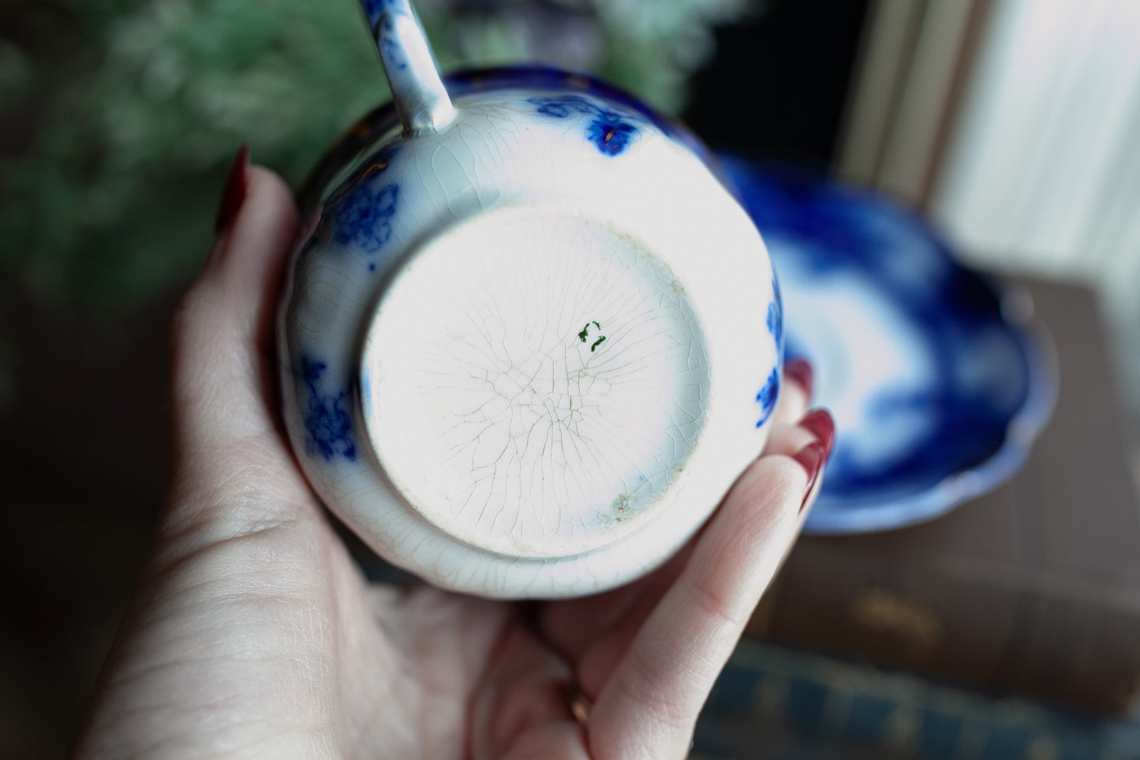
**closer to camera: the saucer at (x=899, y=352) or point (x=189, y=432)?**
point (x=189, y=432)

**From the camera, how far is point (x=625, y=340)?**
20cm

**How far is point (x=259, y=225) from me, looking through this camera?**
23cm

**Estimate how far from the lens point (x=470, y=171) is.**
20cm

